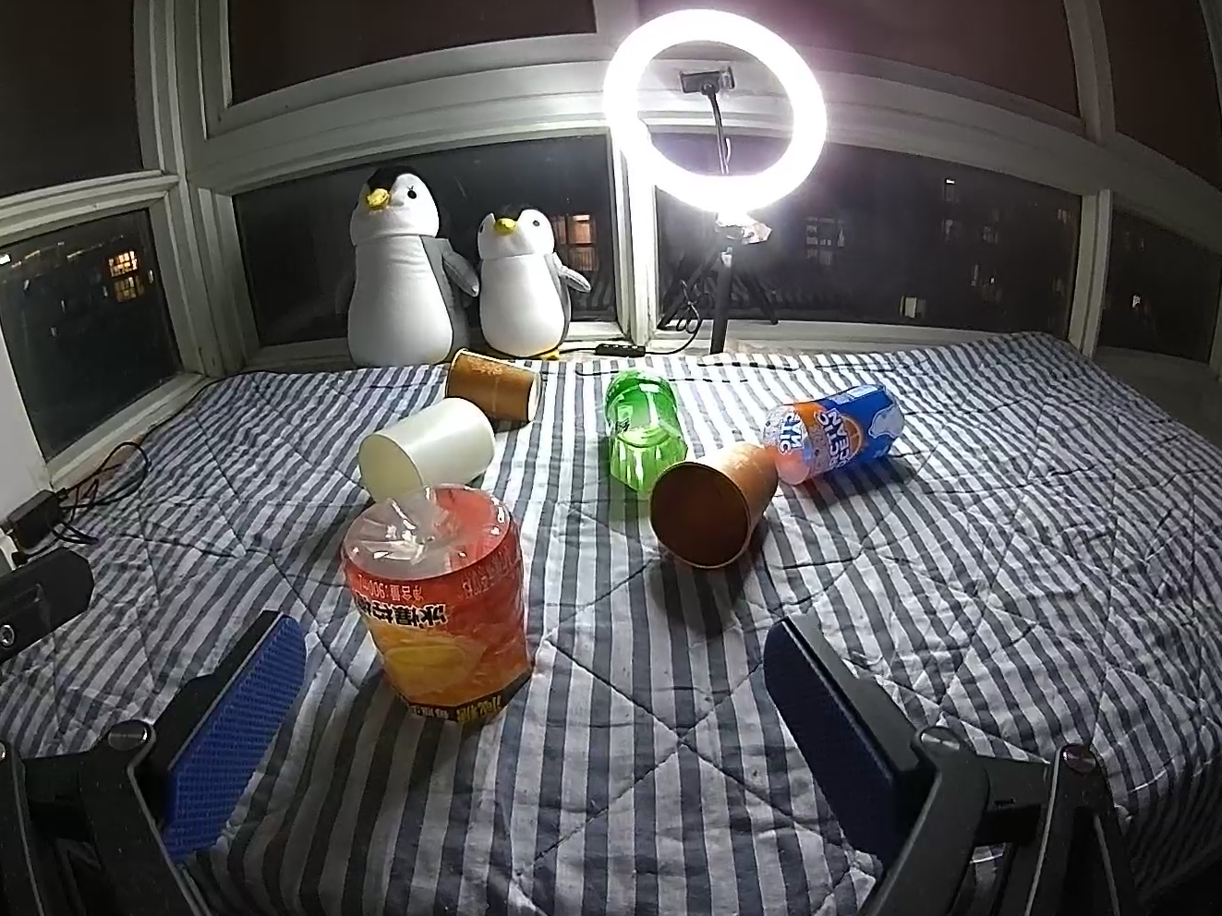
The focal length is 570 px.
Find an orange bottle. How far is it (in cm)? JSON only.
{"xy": [442, 600], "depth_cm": 23.1}
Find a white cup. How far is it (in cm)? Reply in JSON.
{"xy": [430, 450], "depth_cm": 42.3}
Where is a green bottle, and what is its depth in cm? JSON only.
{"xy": [646, 429], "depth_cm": 42.6}
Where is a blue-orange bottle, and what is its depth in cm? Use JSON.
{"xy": [835, 434], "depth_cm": 41.0}
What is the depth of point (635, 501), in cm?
43.8
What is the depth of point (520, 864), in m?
0.20
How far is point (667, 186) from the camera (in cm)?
64.8
